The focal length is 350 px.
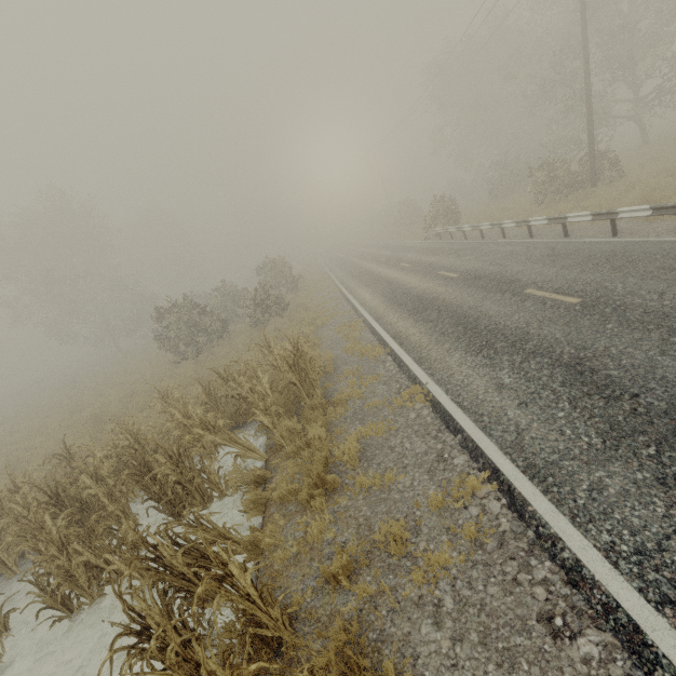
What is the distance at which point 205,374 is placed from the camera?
1467cm

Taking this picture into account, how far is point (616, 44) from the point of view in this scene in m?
19.9

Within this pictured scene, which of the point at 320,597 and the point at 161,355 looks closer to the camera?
the point at 320,597

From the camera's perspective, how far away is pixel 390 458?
5.60m

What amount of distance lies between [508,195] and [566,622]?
109 ft

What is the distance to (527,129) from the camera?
112 feet

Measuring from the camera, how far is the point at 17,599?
6795 mm

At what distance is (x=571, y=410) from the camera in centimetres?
465

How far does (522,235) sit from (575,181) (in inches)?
221

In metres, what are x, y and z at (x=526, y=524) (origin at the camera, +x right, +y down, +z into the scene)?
(2.02, 1.99, 3.70)

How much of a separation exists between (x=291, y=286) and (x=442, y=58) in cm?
2983

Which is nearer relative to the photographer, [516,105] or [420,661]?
[420,661]

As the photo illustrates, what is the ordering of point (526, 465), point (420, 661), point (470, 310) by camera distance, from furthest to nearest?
point (470, 310) → point (526, 465) → point (420, 661)

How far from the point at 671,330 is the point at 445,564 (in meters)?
4.88

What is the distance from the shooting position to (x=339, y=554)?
4.16 meters

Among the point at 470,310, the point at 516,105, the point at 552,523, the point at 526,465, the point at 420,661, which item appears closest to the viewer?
the point at 420,661

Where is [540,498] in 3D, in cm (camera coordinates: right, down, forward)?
(221, 175, 378)

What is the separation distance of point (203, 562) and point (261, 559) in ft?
2.67

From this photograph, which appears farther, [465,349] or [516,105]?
[516,105]

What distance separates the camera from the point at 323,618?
12.2ft

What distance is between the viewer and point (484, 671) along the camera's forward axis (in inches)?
111

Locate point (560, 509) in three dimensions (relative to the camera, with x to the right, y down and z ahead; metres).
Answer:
(2.31, 1.77, 3.58)
